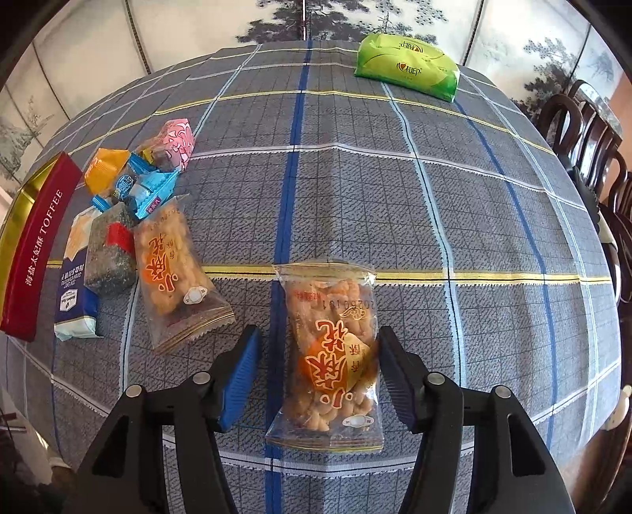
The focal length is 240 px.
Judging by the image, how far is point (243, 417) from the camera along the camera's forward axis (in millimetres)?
107

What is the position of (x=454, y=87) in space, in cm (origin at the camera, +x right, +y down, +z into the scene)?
(17.3, -22.8, 20.6)

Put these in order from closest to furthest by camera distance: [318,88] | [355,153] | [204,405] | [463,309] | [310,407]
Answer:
[204,405] → [310,407] → [463,309] → [355,153] → [318,88]

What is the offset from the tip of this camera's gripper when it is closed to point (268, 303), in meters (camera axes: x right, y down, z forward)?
(-0.028, -0.017, 0.002)

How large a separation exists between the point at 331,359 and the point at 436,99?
0.327 m

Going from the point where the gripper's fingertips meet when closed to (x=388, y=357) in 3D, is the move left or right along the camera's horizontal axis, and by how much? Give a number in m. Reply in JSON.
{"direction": "right", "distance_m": 0.028}

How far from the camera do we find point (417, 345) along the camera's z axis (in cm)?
12.3

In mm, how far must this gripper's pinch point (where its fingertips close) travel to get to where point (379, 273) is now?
50

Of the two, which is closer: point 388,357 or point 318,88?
point 388,357

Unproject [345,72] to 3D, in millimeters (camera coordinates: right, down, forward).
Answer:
(39, -266, 251)

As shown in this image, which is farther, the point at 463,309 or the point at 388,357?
the point at 463,309

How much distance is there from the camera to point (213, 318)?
0.115 m

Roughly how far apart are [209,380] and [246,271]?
2.99 inches

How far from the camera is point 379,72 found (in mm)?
227

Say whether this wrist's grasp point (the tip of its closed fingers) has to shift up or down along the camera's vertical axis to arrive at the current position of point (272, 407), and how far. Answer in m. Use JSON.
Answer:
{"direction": "down", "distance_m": 0.036}

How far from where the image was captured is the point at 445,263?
141 millimetres

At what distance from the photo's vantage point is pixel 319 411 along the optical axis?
3.53 inches

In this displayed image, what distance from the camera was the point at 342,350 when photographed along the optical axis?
0.322 feet

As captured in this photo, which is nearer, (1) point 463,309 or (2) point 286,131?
(1) point 463,309

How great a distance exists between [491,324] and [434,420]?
4.16 inches

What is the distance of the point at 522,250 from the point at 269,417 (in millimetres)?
217

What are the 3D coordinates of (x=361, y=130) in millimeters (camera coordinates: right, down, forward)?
(40, -125, 193)

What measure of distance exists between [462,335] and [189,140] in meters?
0.255

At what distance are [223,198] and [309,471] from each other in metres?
0.181

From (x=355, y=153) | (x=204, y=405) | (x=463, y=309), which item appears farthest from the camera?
(x=355, y=153)

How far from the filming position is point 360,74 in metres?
0.240

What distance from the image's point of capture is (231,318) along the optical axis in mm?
118
